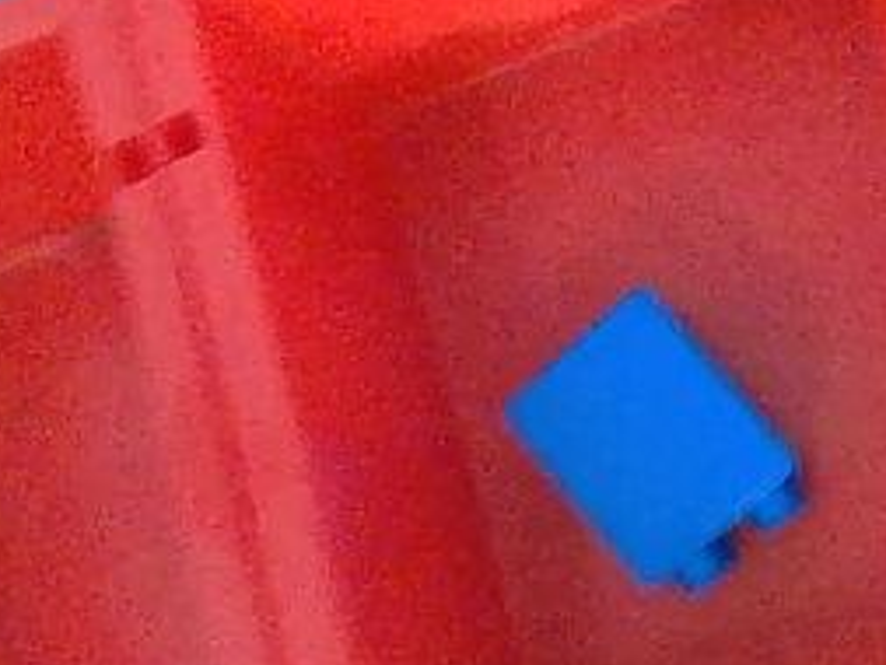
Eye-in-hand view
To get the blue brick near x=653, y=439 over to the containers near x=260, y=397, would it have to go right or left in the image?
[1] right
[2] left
[2] left
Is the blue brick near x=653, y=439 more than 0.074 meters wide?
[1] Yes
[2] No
[2] No
